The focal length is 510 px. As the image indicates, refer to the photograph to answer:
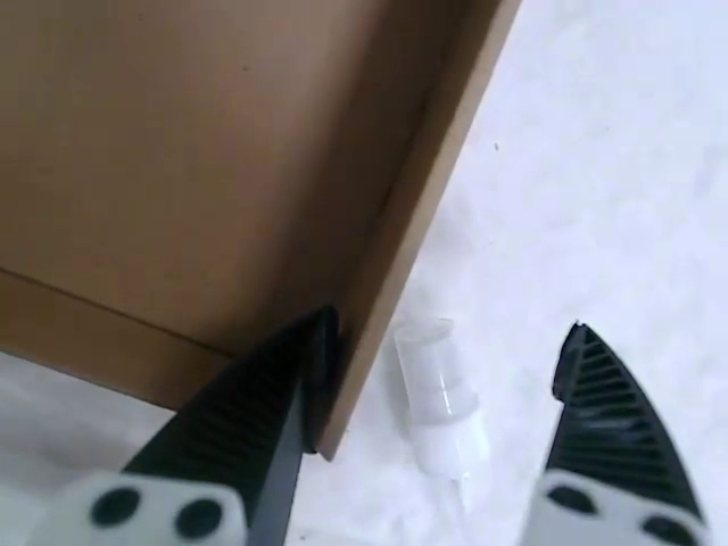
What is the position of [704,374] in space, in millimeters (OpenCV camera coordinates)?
(118, 36, 185)

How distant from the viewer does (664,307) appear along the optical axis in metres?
0.184

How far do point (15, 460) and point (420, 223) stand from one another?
0.136 metres

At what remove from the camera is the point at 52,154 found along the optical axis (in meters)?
0.144

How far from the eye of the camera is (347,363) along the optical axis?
0.115m

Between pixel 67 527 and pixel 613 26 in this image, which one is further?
pixel 613 26

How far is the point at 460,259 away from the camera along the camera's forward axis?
0.566 feet

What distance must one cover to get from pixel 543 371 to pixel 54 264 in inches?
6.12

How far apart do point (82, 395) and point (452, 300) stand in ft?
0.379

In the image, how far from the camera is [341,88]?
15.2cm

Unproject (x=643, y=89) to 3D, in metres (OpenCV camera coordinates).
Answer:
(0.093, -0.064, 0.178)

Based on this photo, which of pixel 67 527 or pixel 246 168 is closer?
pixel 67 527

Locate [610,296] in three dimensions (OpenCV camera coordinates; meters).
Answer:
(0.083, 0.008, 0.181)

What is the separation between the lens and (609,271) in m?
0.181

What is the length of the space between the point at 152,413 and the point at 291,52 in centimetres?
11.4

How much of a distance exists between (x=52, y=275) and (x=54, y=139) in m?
0.038

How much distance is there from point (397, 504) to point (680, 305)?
4.79 inches

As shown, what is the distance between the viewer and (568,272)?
0.178 m

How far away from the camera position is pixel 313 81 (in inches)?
5.96

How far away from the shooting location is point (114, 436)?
0.496 ft

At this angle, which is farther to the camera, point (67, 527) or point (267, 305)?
point (267, 305)
